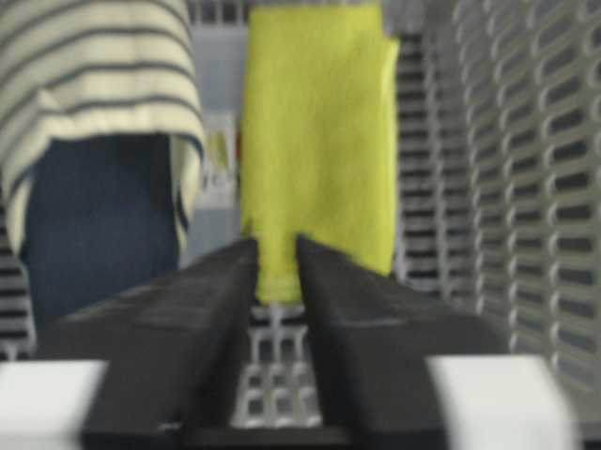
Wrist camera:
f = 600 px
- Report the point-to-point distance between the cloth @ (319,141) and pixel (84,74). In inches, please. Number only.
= 4
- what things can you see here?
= there's a yellow cloth, a striped cloth, a dark navy cloth and a grey basket with holes in it, plus the dark gripper fingers at the bottom.
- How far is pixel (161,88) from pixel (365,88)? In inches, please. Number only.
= 4
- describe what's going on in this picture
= a gripper is over a grey slotted basket holding a few pieces of fabric, with its dark fingers close to the yellow one.
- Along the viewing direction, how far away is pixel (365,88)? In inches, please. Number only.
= 12
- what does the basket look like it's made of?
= grey plastic
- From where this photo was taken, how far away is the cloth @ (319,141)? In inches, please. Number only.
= 12
